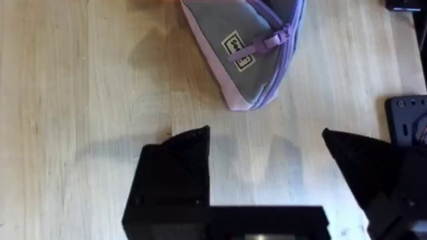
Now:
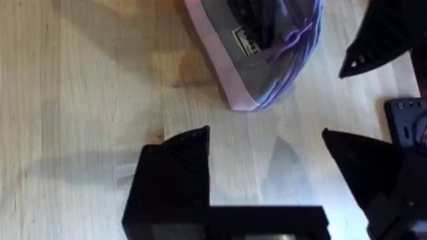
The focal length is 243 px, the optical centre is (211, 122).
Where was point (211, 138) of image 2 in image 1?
[212, 137]
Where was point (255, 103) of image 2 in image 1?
[249, 104]
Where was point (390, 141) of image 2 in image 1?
[389, 140]
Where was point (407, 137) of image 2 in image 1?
[406, 135]
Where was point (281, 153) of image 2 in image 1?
[277, 148]
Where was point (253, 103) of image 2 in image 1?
[246, 104]
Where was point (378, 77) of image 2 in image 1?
[380, 75]
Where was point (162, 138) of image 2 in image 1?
[170, 135]
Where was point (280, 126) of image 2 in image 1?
[277, 124]
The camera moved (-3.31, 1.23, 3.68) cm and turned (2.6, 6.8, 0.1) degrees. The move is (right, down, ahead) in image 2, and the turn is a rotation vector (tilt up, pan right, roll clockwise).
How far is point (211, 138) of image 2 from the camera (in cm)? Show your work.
Same point in image 1: (212, 137)
Lens distortion: small
With the camera's turn undone = (212, 137) rotated by (-2.6, -6.8, -0.1) degrees = (183, 148)
Disparity in x = 183 − 211 = -28 px
Pixels from centre = 183 − 211 = -28 px
Depth = (focal length × move right − pixels from centre × move ahead) / disparity = (243 × (-3.31) − (-28) × 3.68) / (-28) = (-804.33 − (-103.04)) / (-28) = -701.29 / (-28) = 25.0 cm
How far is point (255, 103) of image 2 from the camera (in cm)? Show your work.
Same point in image 1: (249, 104)
Lens distortion: small
With the camera's turn undone = (249, 104) rotated by (-2.6, -6.8, -0.1) degrees = (220, 115)
Disparity in x = 220 − 255 = -35 px
Pixels from centre = 220 − 211 = 9 px
Depth = (focal length × move right − pixels from centre × move ahead) / disparity = (243 × (-3.31) − 9 × 3.68) / (-35) = (-804.33 − 33.12) / (-35) = -837.45 / (-35) = 23.9 cm
